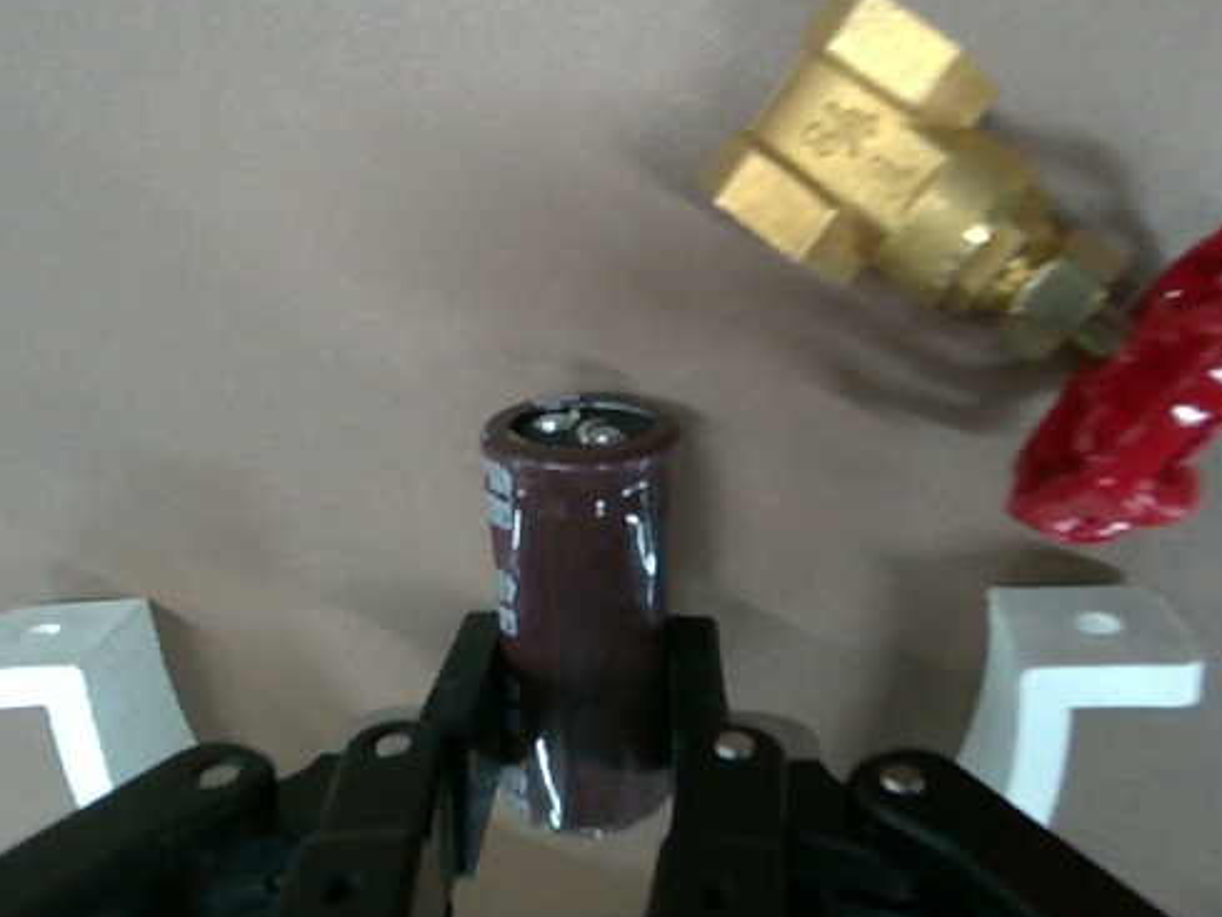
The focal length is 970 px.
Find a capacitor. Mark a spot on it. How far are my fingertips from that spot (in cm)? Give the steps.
Where the fingertips would meet: at (587, 706), depth ~ 16.4 cm
Capacitor: at (583, 605), depth ~ 13.8 cm
Forward = object depth - fingertip depth = 13.8 - 16.4 = -2.6 cm
Right of the fingertips ~ 0.1 cm
Down from the fingertips ~ -2.4 cm
Straight-line distance = sqrt(forward**2 + right**2 + down**2) = sqrt((-2.6)**2 + 0.1**2 + (-2.4)**2) = 3.5 cm
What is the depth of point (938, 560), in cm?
16.2
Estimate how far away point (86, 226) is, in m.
0.161
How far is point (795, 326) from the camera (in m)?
0.155
